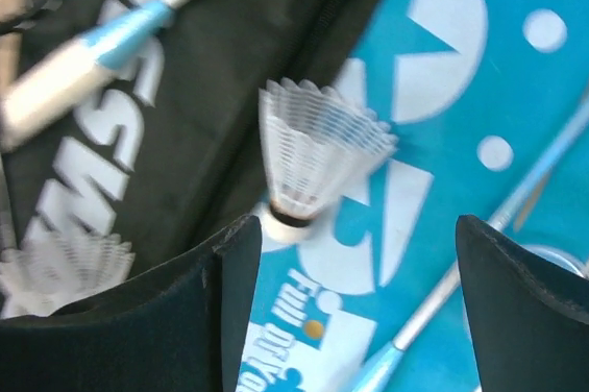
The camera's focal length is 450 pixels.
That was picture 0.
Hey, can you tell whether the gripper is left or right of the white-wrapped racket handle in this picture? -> right
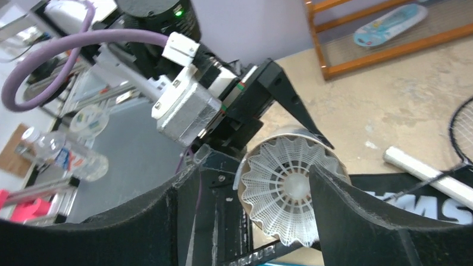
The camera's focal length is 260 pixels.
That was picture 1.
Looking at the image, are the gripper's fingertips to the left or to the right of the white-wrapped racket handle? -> left
